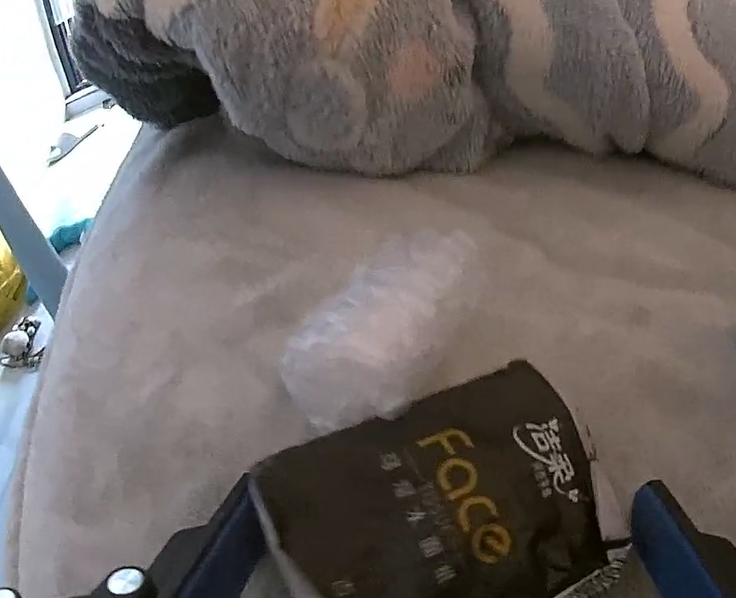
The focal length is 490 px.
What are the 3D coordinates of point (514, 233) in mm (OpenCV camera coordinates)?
(57, -27, 188)

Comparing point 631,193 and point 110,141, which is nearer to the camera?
point 631,193

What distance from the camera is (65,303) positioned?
0.715 ft

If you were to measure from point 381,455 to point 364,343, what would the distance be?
0.024m

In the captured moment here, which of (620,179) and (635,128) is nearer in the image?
(635,128)

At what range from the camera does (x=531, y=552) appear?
0.274 ft

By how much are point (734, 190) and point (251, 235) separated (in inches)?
9.61

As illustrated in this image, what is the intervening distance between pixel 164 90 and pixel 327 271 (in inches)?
6.18

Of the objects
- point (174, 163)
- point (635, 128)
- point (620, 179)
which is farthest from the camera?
point (174, 163)

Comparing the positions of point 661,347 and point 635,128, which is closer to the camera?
point 661,347

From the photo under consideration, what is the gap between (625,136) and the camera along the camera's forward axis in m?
0.200

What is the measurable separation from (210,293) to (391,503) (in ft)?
0.352

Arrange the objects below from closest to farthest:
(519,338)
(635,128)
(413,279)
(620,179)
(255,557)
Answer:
(255,557) < (413,279) < (519,338) < (635,128) < (620,179)

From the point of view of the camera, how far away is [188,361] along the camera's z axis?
14.8 cm

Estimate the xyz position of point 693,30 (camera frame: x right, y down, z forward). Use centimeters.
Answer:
(13.7, -12.7, 16.1)

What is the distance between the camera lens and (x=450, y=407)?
104mm

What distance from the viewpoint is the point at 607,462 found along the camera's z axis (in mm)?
111

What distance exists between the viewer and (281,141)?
19.9cm

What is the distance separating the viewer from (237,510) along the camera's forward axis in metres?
0.094

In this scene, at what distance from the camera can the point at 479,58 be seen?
0.622ft

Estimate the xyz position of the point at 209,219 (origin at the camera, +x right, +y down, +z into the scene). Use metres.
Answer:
(-0.069, -0.035, 0.203)

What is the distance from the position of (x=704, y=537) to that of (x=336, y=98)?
0.580 ft

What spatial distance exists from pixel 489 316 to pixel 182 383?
0.323ft
